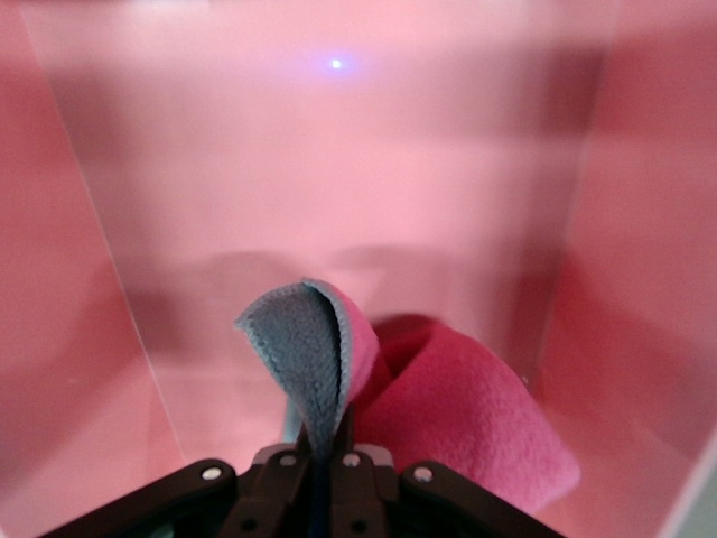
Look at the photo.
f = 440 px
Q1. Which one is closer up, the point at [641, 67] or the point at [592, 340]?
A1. the point at [641, 67]

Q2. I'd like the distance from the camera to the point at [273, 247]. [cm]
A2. 20.5 centimetres

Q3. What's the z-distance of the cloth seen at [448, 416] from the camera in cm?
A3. 15.4 centimetres

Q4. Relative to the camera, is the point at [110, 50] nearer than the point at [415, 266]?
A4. yes

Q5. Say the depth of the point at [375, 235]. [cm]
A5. 20.3 centimetres

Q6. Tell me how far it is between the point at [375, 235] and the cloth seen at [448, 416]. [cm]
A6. 8.7 centimetres

